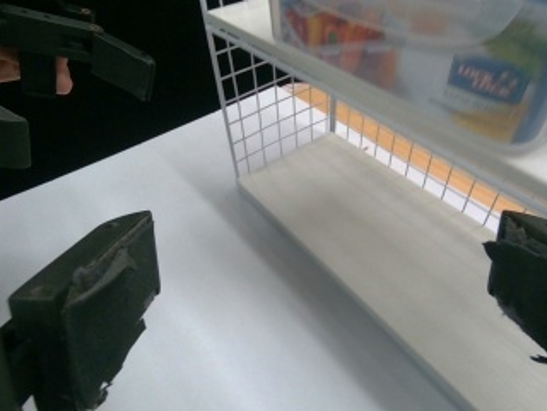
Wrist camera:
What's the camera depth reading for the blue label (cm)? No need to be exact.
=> 14
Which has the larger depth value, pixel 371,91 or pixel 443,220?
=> pixel 443,220
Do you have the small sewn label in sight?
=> no
